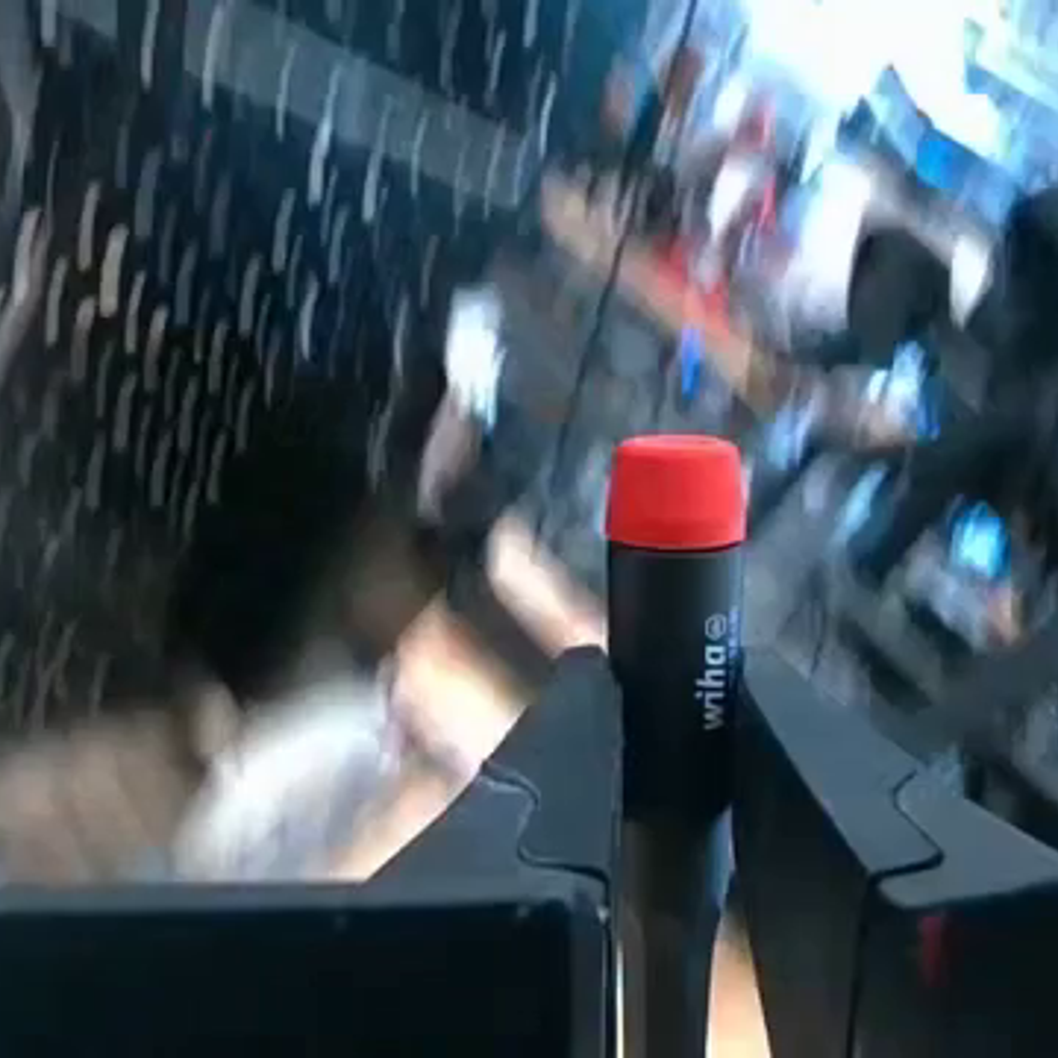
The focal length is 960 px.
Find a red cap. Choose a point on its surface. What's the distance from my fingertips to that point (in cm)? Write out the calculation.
Where the fingertips would meet: pixel (684, 705), depth ~ 11.0 cm
Red cap: pixel (677, 486), depth ~ 9.3 cm
Ahead = object depth - fingertip depth = 9.3 - 11.0 = -1.7 cm
Right of the fingertips ~ -0.2 cm
Down from the fingertips ~ -2.4 cm
Distance = sqrt(ahead**2 + right**2 + down**2) = sqrt((-1.7)**2 + (-0.2)**2 + (-2.4)**2) = 2.9 cm
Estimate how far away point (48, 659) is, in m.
0.356
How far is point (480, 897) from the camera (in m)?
0.036
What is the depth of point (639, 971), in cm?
10.3
